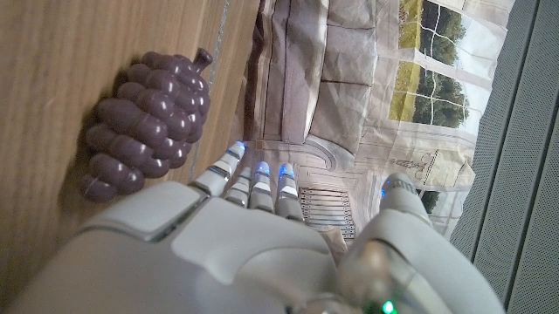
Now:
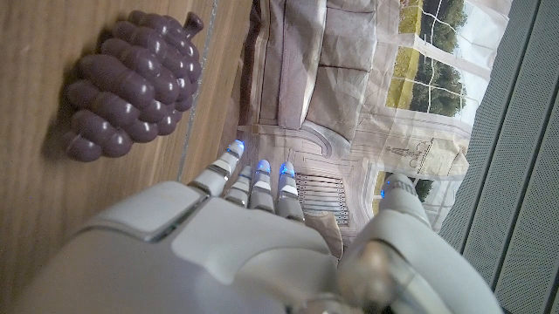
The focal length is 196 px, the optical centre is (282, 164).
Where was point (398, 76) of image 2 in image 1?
[400, 89]
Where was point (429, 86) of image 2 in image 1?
[431, 99]
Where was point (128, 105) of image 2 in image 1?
[143, 146]
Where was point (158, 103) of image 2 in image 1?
[171, 140]
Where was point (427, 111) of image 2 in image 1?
[430, 123]
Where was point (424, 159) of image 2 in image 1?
[429, 170]
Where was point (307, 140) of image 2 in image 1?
[310, 155]
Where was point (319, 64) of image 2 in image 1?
[321, 80]
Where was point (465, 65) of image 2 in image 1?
[467, 77]
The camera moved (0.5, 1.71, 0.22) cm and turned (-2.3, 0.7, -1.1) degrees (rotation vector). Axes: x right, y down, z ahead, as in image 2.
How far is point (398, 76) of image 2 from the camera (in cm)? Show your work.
Same point in image 1: (400, 89)
Lens distortion: small, but non-square pixels can throw off triangulation
Depth ≈ 54.8 cm
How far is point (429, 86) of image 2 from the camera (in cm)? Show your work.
Same point in image 1: (431, 99)
Lens distortion: small, but non-square pixels can throw off triangulation
Depth ≈ 56.5 cm
